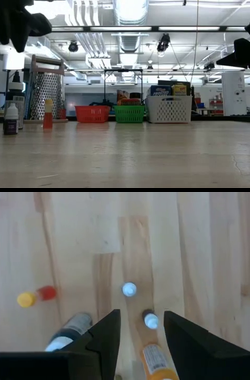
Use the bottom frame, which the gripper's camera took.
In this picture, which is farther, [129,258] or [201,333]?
[129,258]

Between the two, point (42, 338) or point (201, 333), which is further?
point (42, 338)

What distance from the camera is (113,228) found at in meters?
0.24

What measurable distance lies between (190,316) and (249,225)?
0.522 feet

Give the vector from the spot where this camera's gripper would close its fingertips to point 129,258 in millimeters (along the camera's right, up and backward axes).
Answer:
(-5, 59, -134)

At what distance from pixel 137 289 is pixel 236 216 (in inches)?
7.11

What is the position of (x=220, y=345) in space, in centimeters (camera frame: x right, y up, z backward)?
(3.5, -2.2, -6.2)

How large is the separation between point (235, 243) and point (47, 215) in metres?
0.27

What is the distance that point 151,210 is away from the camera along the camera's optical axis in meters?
0.24

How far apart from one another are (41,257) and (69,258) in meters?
0.04

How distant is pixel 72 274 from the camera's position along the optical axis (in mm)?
242

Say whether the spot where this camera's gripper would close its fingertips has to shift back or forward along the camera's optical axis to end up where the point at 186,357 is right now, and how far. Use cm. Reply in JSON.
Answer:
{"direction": "back", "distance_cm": 3.5}

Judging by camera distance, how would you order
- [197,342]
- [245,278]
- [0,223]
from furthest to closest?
1. [245,278]
2. [0,223]
3. [197,342]

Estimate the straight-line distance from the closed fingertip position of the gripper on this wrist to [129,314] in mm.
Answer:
143

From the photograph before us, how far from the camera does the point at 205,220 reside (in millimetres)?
242

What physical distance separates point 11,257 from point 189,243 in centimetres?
25.4

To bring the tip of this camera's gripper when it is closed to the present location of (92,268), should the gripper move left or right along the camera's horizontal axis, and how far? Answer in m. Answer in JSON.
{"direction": "left", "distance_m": 0.058}

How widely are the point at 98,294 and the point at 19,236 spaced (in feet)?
0.45

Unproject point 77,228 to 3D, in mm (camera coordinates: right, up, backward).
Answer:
(-66, 80, -236)

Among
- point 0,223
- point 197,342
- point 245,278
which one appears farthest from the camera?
point 245,278

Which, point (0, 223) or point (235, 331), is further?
point (235, 331)

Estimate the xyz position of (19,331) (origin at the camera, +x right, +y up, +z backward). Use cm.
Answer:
(-15.5, -6.7, -24.7)

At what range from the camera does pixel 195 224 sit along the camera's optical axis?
9.52 inches

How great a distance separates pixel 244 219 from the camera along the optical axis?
244mm

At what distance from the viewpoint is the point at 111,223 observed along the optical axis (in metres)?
0.24

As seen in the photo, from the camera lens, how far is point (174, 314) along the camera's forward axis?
99 millimetres

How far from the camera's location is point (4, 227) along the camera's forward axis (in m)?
0.23
